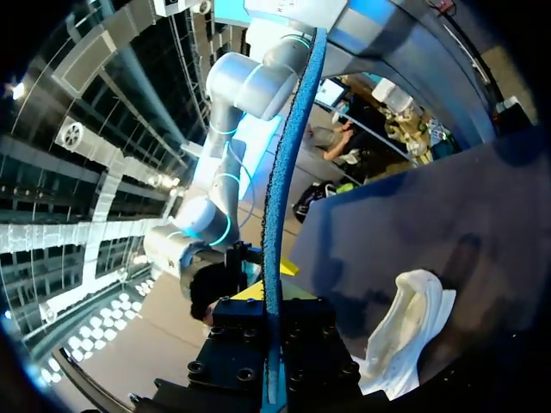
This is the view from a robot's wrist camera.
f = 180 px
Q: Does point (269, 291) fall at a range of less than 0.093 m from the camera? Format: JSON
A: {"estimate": true}
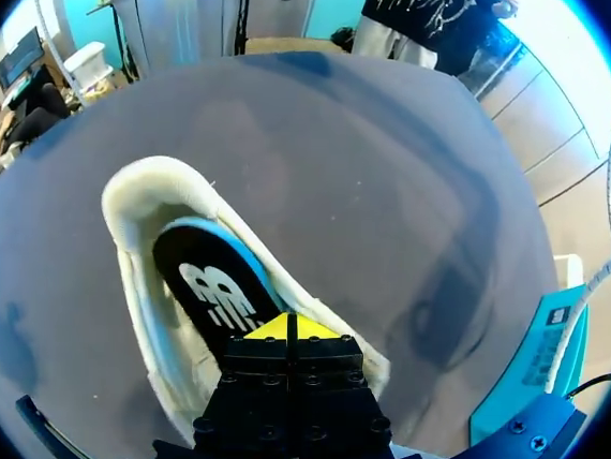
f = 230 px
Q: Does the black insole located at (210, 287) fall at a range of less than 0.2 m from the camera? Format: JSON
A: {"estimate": true}
